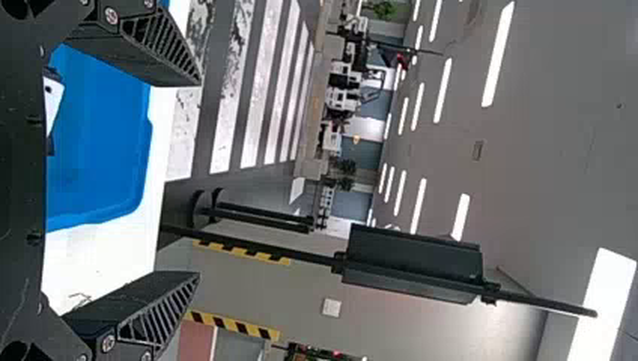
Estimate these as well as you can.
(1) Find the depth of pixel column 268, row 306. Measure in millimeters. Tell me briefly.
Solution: The z-distance from the camera to pixel column 268, row 306 is 2521 millimeters.
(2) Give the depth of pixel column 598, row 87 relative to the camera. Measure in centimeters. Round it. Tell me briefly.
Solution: The range from the camera to pixel column 598, row 87 is 229 centimeters.
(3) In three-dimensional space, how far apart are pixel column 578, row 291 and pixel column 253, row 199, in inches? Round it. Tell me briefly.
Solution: Measured in 3D, the distance from pixel column 578, row 291 to pixel column 253, row 199 is 129 inches.
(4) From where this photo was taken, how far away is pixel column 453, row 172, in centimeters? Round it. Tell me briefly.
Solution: The distance between the lens and pixel column 453, row 172 is 501 centimeters.
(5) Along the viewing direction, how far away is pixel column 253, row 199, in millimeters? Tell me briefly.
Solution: The distance between the lens and pixel column 253, row 199 is 4123 millimeters.
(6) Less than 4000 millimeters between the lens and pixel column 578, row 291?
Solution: Yes.
